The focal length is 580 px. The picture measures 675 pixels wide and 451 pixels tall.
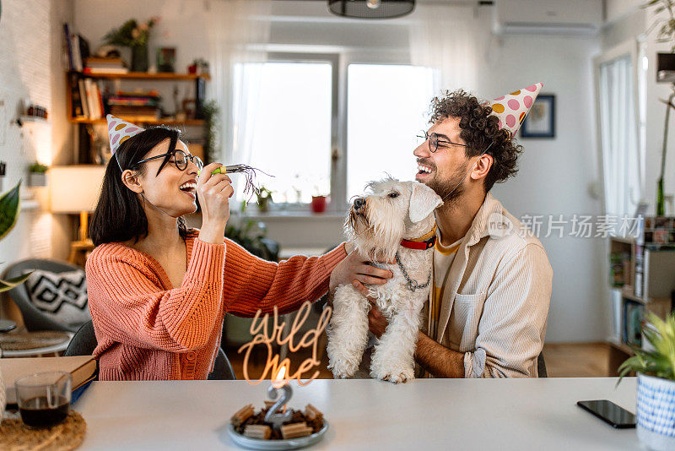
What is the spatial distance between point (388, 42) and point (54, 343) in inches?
155

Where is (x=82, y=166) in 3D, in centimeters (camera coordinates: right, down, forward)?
(-201, -46, 459)

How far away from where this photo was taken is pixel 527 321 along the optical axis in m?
1.66

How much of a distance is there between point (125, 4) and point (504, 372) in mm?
5010

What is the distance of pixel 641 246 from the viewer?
3.62 meters

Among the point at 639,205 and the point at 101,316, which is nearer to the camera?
the point at 101,316

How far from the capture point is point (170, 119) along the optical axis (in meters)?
5.20

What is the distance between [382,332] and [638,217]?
2.77 meters

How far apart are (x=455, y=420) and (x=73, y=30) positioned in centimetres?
528

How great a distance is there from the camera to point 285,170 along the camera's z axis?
224 inches

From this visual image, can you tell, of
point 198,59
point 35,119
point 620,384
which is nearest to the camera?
point 620,384

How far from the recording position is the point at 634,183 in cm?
485

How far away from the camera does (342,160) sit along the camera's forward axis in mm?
5727

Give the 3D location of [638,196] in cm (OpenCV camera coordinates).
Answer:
(247, -24, 477)

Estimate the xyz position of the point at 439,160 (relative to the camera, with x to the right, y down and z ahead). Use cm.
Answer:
(34, -22, 194)

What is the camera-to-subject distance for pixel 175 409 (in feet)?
3.91

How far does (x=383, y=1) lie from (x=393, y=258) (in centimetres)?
300

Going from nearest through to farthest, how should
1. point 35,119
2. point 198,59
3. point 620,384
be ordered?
point 620,384 → point 35,119 → point 198,59

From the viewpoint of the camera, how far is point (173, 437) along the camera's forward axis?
106cm

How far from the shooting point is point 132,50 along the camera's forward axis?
17.1ft

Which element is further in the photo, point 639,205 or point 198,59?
point 198,59

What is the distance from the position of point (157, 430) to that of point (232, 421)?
15 cm
